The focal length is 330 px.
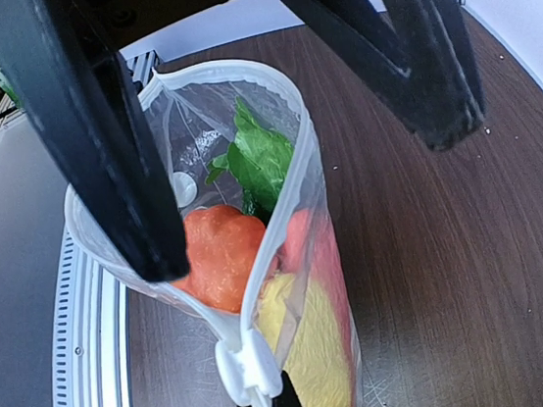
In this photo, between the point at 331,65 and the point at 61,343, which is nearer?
the point at 61,343

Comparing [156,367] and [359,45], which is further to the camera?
[156,367]

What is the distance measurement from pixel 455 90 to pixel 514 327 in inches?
14.15

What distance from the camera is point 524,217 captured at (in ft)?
1.083

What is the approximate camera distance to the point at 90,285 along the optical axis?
1.300ft

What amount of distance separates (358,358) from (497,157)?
0.320 meters

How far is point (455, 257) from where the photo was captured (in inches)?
12.96

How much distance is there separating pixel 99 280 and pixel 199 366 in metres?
0.185

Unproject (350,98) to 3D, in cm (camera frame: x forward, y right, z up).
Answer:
(47.4, 11.8, 15.7)

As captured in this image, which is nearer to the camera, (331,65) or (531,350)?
(531,350)

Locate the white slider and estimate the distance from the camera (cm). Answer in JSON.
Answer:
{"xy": [249, 362], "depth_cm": 7.3}

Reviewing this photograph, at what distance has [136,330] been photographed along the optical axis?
35.7cm

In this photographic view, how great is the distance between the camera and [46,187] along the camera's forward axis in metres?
0.515

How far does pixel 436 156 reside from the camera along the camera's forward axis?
0.397m

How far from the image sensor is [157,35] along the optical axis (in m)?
0.643

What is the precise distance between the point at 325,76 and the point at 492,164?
0.289 meters

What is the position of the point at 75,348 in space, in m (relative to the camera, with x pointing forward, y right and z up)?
(0.352, -0.254, -0.188)

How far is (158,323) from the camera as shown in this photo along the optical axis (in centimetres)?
35.7
